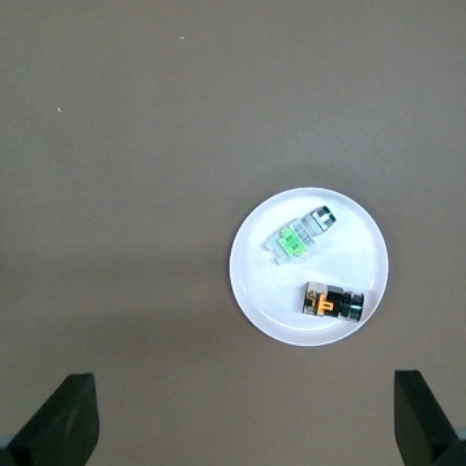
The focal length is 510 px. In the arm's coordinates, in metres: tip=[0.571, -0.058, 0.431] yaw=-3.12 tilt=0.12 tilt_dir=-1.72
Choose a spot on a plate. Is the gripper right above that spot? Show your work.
Plate: at (349, 257)
Spot straight below the gripper: (258, 251)
Offset right in the image ≈ 0.107 m
Offset up in the image ≈ -0.010 m
Image right, in the arm's axes = (cos(yaw), sin(yaw)) = (cos(-3.12), sin(-3.12)) = (-1.000, -0.022)
Image up, in the arm's axes = (-sin(yaw), cos(yaw)) = (0.022, -1.000)
Move = offset right · image right + offset up · image up = 0.107 · (-1.000, -0.022) + (-0.010) · (0.022, -1.000) = (-0.107, 0.008) m
New position = tip + move = (0.571, -0.058) + (-0.107, 0.008) = (0.464, -0.050) m
Distance to move = √((-0.107)² + 0.008²) = 0.107 m
Lined up (within 0.02 m)? 0.107 ≥ 0.02, so no
